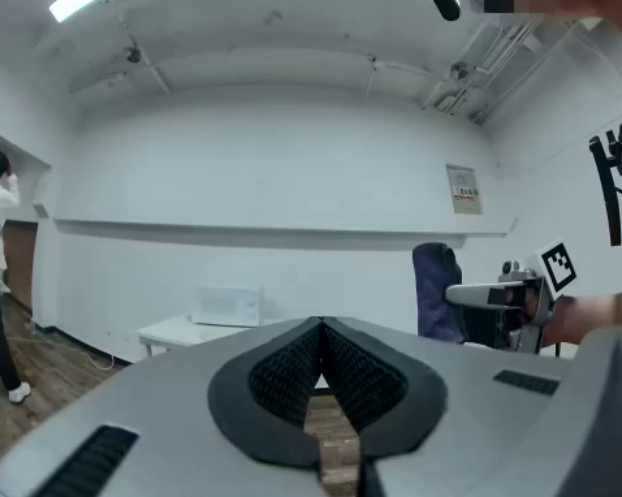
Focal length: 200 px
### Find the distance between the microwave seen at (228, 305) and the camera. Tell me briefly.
The depth of the microwave seen at (228, 305) is 126.1 centimeters.

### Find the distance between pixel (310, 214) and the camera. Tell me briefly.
The depth of pixel (310, 214) is 161.2 centimeters.

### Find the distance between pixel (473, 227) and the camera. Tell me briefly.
The depth of pixel (473, 227) is 170.0 centimeters.

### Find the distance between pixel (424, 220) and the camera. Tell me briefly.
The depth of pixel (424, 220) is 166.8 centimeters.

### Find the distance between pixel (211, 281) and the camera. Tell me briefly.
The depth of pixel (211, 281) is 166.9 centimeters.

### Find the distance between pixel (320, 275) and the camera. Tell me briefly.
The depth of pixel (320, 275) is 173.1 centimeters.

